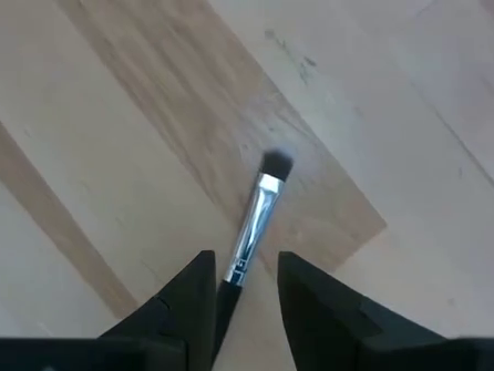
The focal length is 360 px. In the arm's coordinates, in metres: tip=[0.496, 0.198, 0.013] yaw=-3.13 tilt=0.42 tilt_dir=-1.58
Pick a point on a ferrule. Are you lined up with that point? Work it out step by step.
Ferrule: pixel (235, 269)
Where the gripper would land: (241, 256)
Offset right in the picture ≈ -0.003 m
Offset up in the picture ≈ -0.005 m
Picture right, in the arm's axes = (cos(yaw), sin(yaw)) = (cos(-3.13), sin(-3.13)) = (-1.000, -0.012)
Picture up, in the arm's axes = (-sin(yaw), cos(yaw)) = (0.012, -1.000)
Move = offset right × picture right + offset up × picture up = -0.003 × (-1.000, -0.012) + (-0.005) × (0.012, -1.000) = (0.003, 0.005) m
Goal = tip + move = (0.496, 0.198) + (0.003, 0.005) = (0.499, 0.203) m
Distance to move = √(0.003² + 0.005²) = 0.006 m
Lined up (within 0.02 m)? 0.006 < 0.02, so yes
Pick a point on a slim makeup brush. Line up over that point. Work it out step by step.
Slim makeup brush: pixel (258, 216)
Where the gripper would land: (241, 256)
Offset right in the picture ≈ 0.006 m
Offset up in the picture ≈ 0.014 m
Picture right, in the arm's axes = (cos(yaw), sin(yaw)) = (cos(-3.13), sin(-3.13)) = (-1.000, -0.012)
Picture up, in the arm's axes = (-sin(yaw), cos(yaw)) = (0.012, -1.000)
Move = offset right × picture right + offset up × picture up = 0.006 × (-1.000, -0.012) + 0.014 × (0.012, -1.000) = (-0.006, -0.014) m
Goal = tip + move = (0.496, 0.198) + (-0.006, -0.014) = (0.490, 0.184) m
Distance to move = √((-0.006)² + (-0.014)²) = 0.015 m
Lined up already (within 0.02 m)? 0.015 < 0.02, so yes
